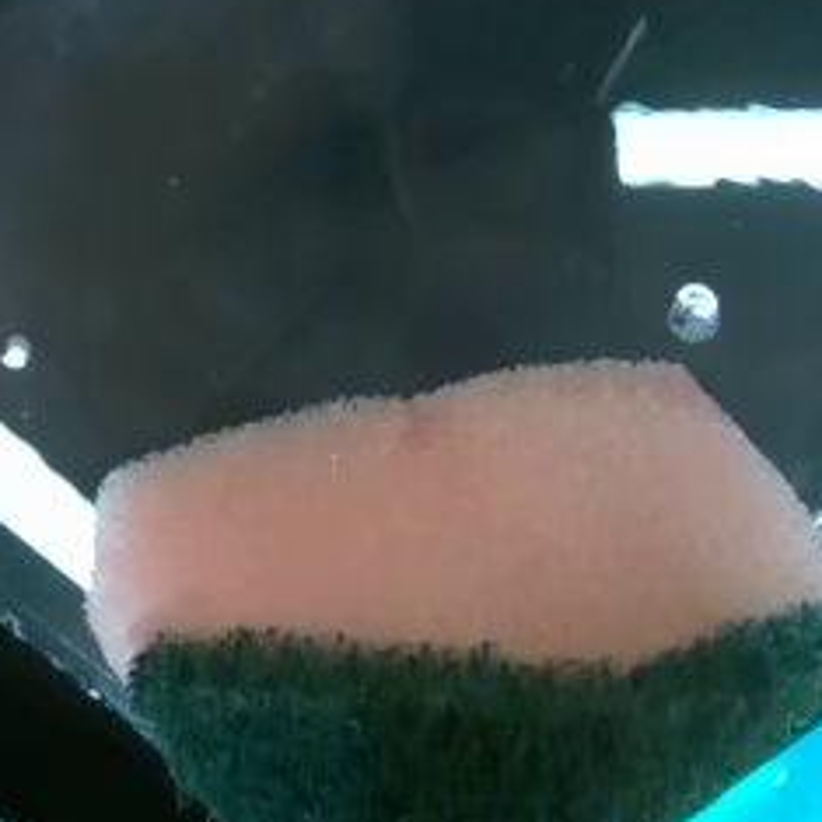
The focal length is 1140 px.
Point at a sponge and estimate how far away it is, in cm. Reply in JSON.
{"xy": [477, 620], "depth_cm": 6.8}
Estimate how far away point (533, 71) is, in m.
0.189
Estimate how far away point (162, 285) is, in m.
0.204
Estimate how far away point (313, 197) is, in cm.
19.7
